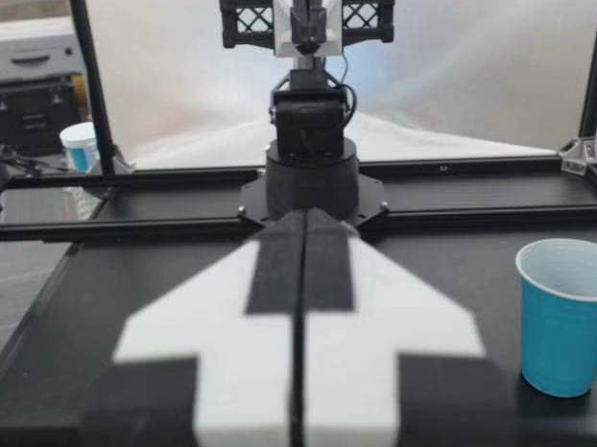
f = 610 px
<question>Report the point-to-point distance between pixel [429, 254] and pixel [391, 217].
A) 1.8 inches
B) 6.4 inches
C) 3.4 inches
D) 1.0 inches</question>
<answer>C)</answer>
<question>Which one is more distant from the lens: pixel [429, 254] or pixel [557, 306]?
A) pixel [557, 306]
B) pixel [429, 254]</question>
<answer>B)</answer>
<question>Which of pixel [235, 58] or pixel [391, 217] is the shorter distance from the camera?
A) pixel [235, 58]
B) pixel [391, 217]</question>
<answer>B)</answer>
